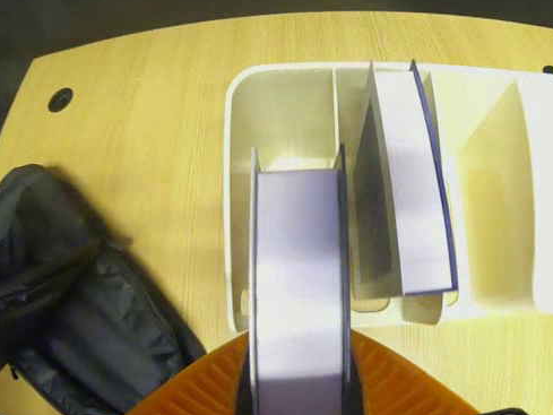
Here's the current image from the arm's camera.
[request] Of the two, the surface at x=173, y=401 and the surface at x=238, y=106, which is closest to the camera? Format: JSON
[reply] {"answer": "surface at x=173, y=401"}
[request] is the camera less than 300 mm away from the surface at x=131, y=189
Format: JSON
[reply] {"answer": false}
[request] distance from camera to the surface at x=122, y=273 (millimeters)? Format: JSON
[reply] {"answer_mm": 383}
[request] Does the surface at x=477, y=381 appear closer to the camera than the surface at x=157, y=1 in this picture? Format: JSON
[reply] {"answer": true}
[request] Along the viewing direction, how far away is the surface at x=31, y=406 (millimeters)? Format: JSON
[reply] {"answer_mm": 397}
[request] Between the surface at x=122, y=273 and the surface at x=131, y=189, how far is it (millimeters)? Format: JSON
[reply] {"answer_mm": 148}
